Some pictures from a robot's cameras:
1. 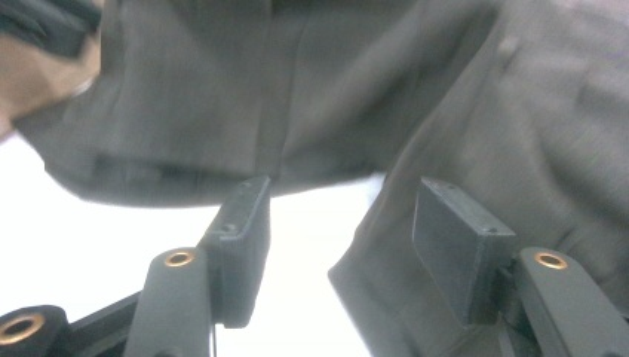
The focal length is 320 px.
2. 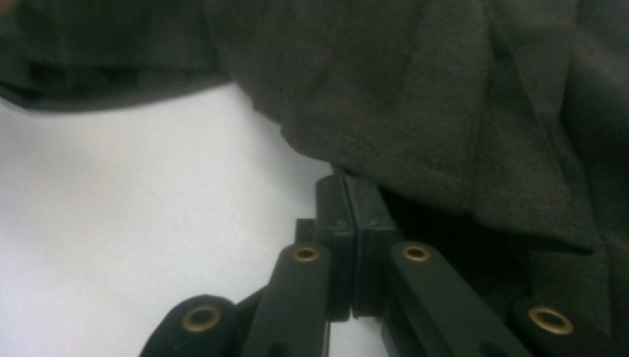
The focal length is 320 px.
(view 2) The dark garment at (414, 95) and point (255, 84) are 129 mm apart.
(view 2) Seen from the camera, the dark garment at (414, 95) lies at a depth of 103 mm.
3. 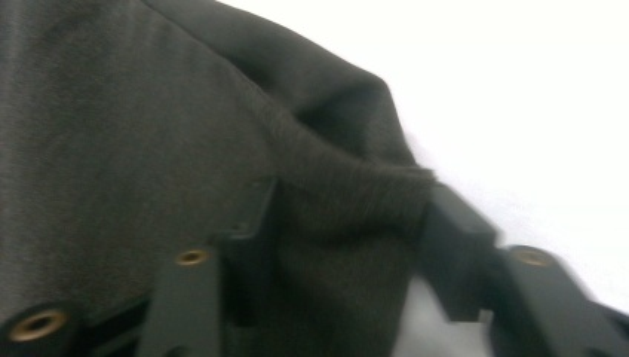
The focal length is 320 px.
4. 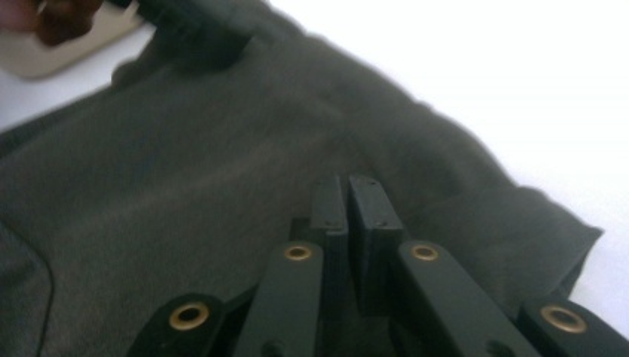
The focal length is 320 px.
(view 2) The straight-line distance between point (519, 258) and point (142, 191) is 229 mm.
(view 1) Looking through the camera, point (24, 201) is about 271 mm away.
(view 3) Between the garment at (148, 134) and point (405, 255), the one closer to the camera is point (405, 255).
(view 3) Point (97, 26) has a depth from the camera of 160 mm.
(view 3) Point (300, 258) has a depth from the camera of 94 mm.
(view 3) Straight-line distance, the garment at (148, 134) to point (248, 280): 83 mm.
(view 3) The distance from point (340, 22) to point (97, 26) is 122 mm.
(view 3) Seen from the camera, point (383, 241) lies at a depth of 91 mm.
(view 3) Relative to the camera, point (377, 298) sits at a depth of 87 mm.
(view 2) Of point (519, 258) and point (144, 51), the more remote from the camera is point (144, 51).
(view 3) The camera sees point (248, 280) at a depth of 73 mm.
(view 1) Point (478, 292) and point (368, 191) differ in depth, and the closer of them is point (478, 292).
